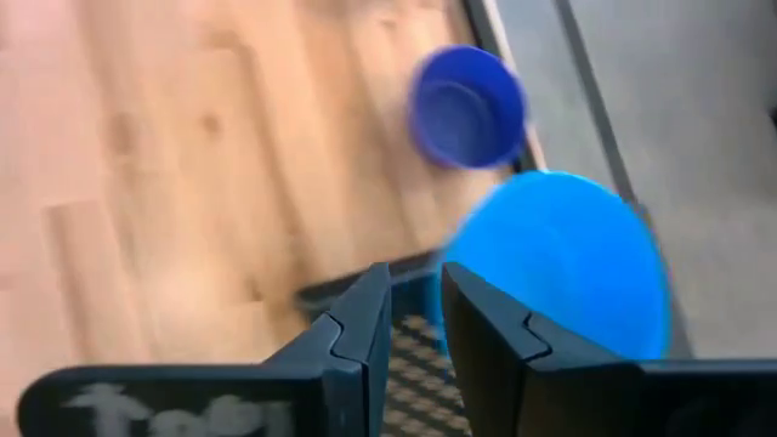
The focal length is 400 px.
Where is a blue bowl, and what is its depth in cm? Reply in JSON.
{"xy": [468, 111], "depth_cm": 40.7}
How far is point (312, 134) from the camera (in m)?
0.36
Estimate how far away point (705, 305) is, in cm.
161.1
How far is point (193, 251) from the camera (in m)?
0.32
